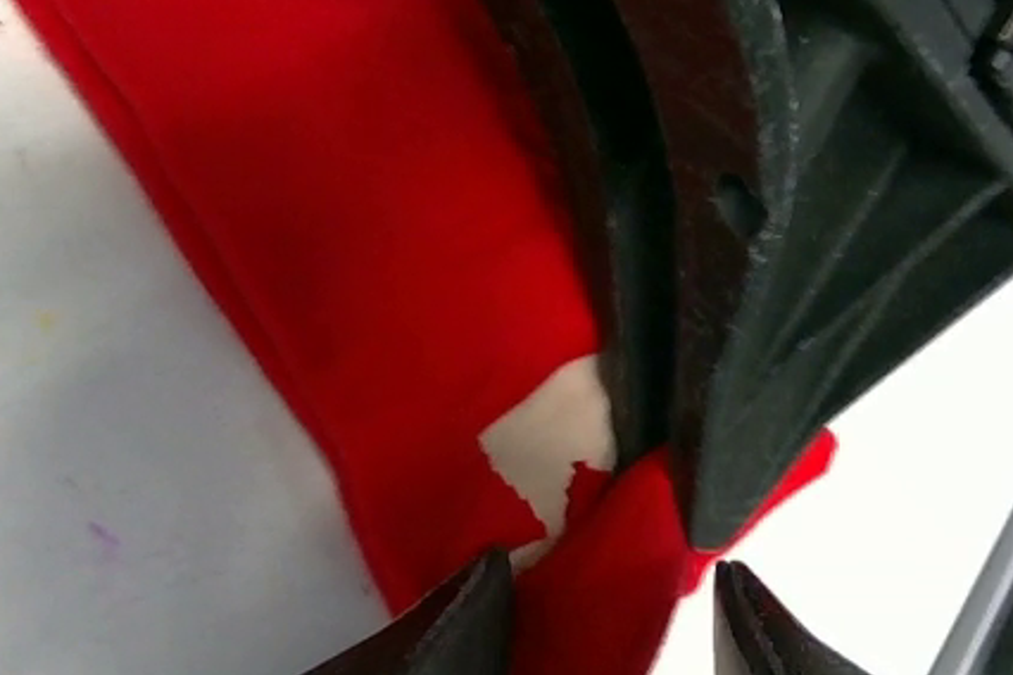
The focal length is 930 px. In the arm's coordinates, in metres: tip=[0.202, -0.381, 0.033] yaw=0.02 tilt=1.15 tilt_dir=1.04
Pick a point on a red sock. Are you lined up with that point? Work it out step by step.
Red sock: at (303, 81)
Where the gripper would land if lowered straight down: (592, 575)
Offset right in the image: about -0.046 m
Offset up in the image: about 0.069 m
Image right, in the arm's axes = (cos(yaw), sin(yaw)) = (cos(0.02), sin(0.02)) = (1.000, 0.020)
Image up, in the arm's axes = (-sin(yaw), cos(yaw)) = (-0.020, 1.000)
Move = offset right * image right + offset up * image up = -0.046 * (1.000, 0.020) + 0.069 * (-0.020, 1.000) = (-0.047, 0.068) m
Target = tip + move = (0.202, -0.381) + (-0.047, 0.068) = (0.155, -0.313) m
Distance to move = sqrt((-0.047)^2 + 0.068^2) = 0.083 m
Lined up (within 0.02 m)? 0.083 >= 0.02, so no
